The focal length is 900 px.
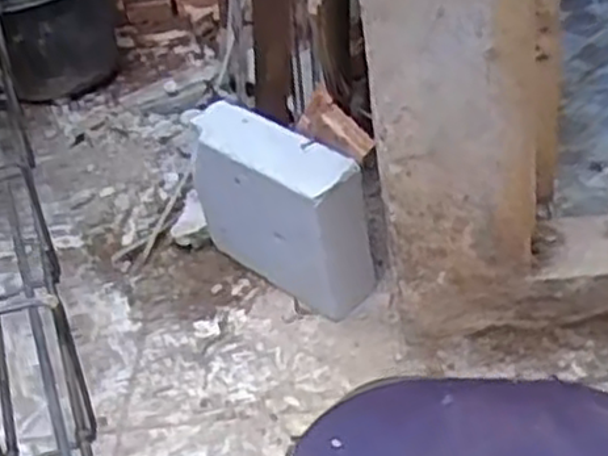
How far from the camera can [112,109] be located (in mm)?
1534

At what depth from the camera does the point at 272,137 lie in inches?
41.37

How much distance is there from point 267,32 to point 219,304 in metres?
0.374

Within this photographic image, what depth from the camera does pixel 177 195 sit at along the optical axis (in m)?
1.296

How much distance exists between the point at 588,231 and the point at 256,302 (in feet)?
1.367

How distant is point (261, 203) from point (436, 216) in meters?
0.227

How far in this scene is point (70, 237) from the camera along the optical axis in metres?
1.294

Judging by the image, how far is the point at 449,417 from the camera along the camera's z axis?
1.623 ft

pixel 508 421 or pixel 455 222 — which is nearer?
pixel 508 421

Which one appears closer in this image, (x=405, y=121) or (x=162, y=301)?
(x=405, y=121)

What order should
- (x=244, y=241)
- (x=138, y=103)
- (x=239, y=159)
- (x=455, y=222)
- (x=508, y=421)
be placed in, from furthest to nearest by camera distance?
(x=138, y=103)
(x=244, y=241)
(x=239, y=159)
(x=455, y=222)
(x=508, y=421)

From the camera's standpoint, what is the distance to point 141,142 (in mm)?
1431

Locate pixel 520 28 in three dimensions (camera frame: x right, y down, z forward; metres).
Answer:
(0.201, -0.186, 0.814)

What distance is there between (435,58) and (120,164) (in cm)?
73.5

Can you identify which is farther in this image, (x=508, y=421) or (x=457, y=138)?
(x=457, y=138)

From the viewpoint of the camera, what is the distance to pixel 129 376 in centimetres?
107.1

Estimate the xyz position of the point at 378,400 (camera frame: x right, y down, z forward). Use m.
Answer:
(0.044, 0.100, 0.523)

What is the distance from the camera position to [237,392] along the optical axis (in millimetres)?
1021

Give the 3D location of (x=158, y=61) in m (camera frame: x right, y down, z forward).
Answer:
(-0.272, -0.314, 1.709)

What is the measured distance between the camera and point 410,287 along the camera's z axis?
3.170 feet

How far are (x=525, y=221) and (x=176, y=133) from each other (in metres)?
0.660

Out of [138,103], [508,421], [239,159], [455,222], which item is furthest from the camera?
[138,103]

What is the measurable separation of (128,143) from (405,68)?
0.735 metres
